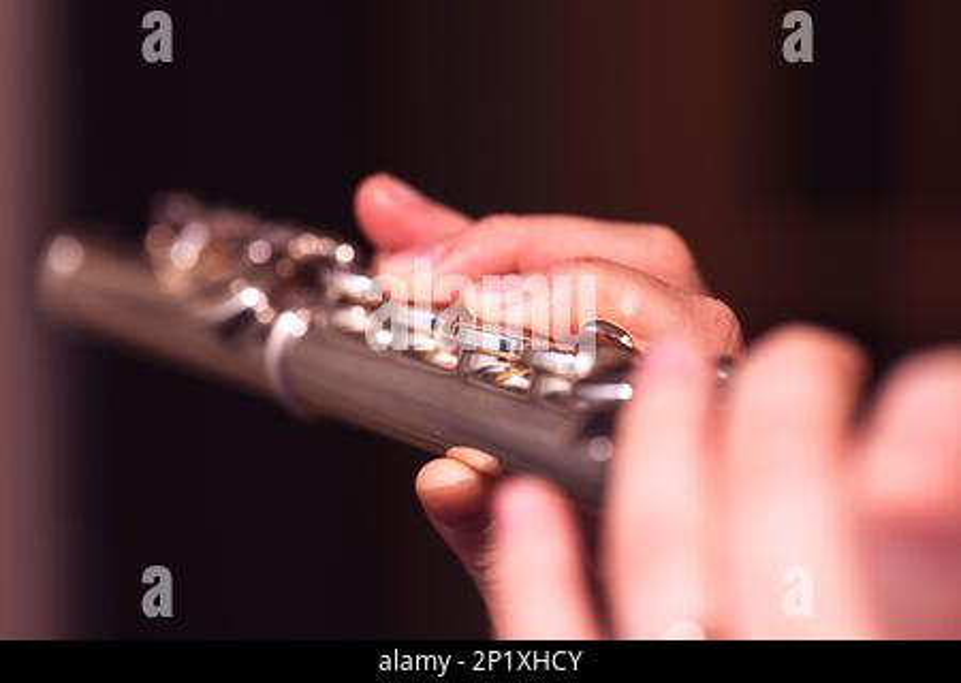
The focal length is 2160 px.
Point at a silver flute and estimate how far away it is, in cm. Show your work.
Pixel: (347, 340)
Edge pixels: (48, 250), (611, 425)
Span in the image = √((611 − 48)² + (425 − 250)²) = 590 px
Real span ≈ 21.0 cm
Depth = focal length × real span ÷ span in the image = 2160 × 21.0 ÷ 590 = 76.9 cm
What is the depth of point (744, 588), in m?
0.506
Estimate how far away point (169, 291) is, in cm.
92.4
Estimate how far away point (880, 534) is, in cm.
48.0
